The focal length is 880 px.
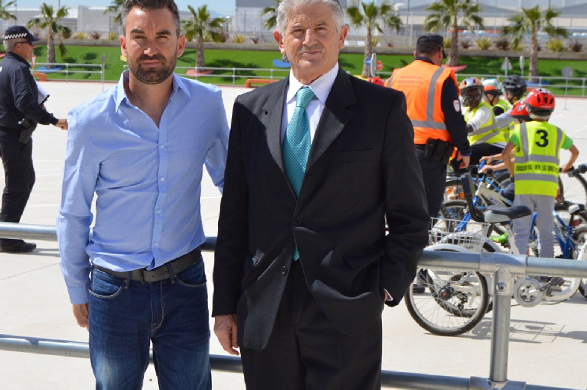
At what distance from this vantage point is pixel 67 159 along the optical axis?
2955 mm

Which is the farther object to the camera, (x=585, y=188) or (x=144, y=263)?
(x=585, y=188)

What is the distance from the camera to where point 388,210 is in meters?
2.64

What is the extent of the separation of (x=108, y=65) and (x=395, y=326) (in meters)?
50.8

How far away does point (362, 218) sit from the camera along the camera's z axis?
2.64m

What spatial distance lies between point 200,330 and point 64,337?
327 centimetres

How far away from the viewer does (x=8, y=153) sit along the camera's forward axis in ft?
27.6

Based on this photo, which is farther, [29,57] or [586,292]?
[29,57]

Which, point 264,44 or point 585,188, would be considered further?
point 264,44

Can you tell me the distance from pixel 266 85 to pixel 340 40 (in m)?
0.28

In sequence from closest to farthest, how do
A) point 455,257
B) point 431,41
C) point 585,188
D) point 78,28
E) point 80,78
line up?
point 455,257
point 431,41
point 585,188
point 80,78
point 78,28

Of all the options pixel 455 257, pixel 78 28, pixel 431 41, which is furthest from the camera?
pixel 78 28

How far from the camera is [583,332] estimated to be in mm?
6412

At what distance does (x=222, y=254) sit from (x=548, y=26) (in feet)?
181

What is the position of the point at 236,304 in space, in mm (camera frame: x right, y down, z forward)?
(-180, 347, 2810)

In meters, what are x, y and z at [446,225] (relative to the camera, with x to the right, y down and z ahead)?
(1.33, 0.27, 7.72)

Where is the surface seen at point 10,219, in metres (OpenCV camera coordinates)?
(-2.71, 0.24, 8.47)

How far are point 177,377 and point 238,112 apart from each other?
3.03 feet

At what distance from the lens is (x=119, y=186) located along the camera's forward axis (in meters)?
2.93

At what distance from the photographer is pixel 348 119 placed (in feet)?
8.69

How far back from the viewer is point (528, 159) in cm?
696

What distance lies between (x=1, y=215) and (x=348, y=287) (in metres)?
6.59

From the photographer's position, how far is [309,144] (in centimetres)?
269
